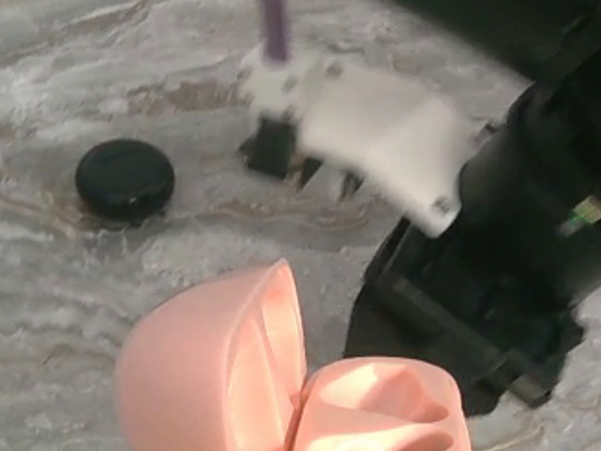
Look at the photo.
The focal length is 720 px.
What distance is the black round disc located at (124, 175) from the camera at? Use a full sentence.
In camera coordinates, the black round disc located at (124, 175) has a depth of 36.7 centimeters.

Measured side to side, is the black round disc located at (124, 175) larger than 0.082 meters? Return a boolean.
false

